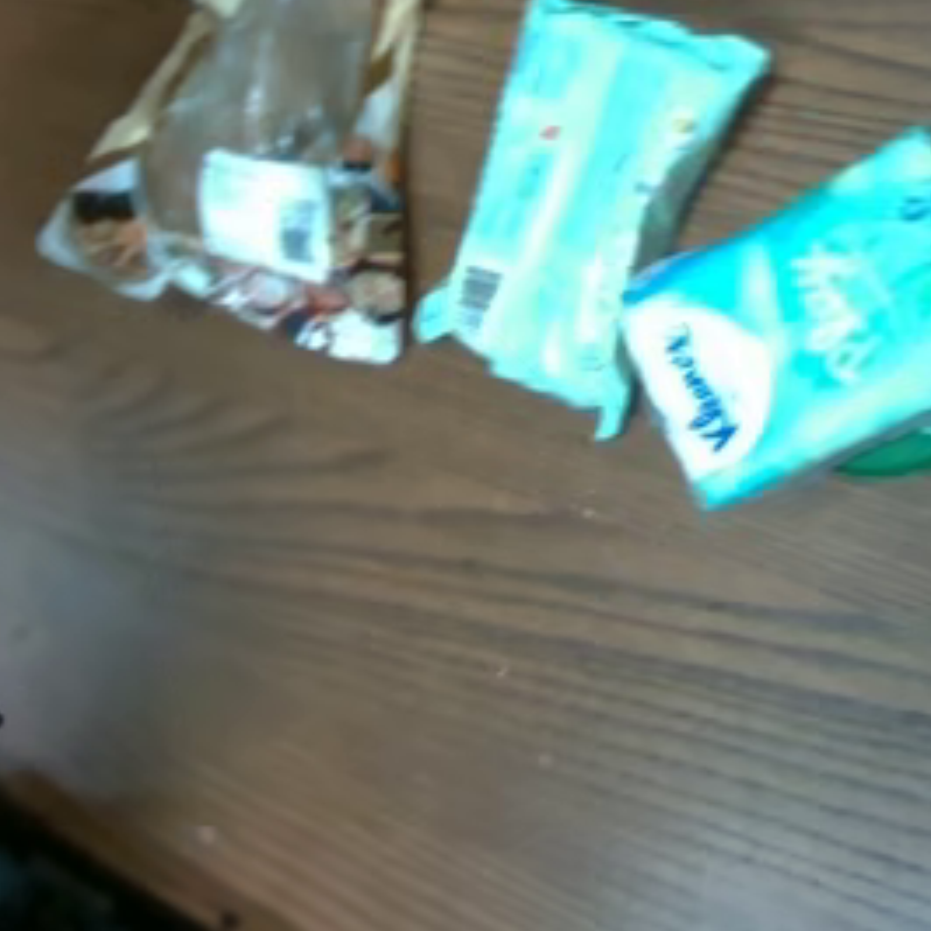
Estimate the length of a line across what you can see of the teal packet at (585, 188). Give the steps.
Physical span ≈ 12.1 cm
Edges: (508, 379), (654, 19)
Span in the image = √((654 - 508)² + (379 - 19)²) = 388 px
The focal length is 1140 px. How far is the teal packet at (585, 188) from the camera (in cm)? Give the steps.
Depth = focal length · physical span / span in the image = 1140 · 12.1 / 388 = 35.6 cm
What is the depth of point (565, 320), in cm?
34.9
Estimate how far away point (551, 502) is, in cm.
37.5
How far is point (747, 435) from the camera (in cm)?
22.8
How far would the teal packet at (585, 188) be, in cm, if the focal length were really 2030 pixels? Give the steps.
Depth = focal length · physical span / span in the image = 2030 · 12.1 / 388 = 63.3 cm
